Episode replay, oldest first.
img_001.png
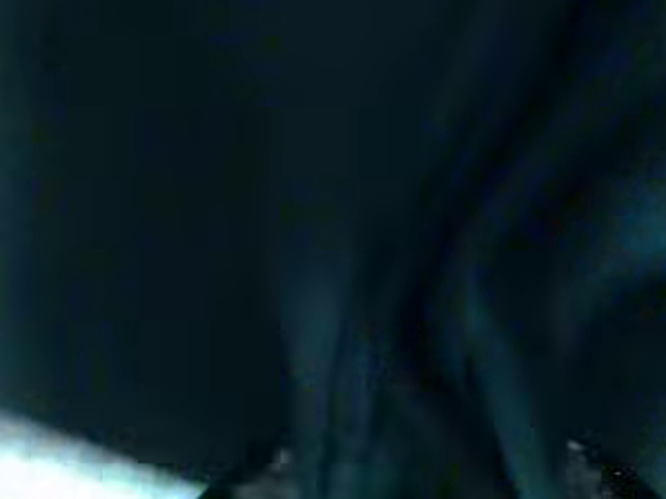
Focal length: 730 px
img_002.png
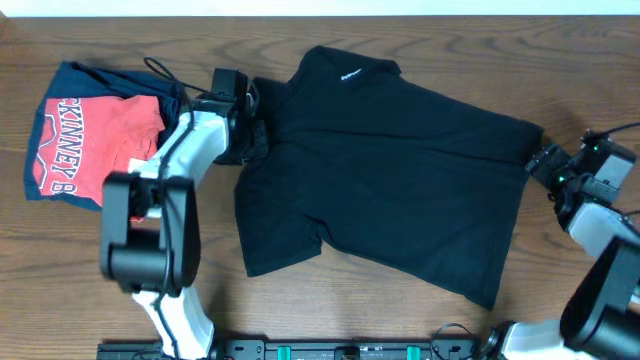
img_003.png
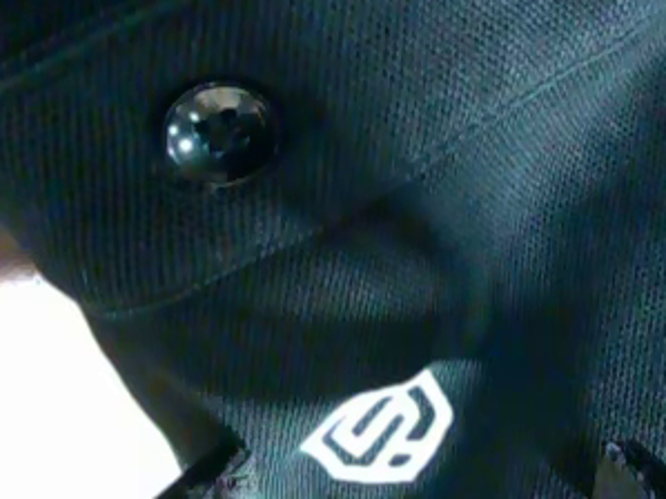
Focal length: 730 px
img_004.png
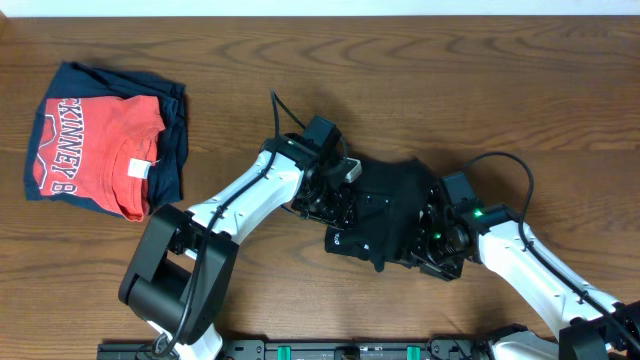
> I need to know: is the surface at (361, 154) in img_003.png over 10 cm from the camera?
no
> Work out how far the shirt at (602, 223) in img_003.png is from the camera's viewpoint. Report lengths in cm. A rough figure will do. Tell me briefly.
10 cm, roughly.
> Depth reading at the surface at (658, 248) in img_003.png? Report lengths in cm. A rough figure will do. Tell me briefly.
Maybe 10 cm.
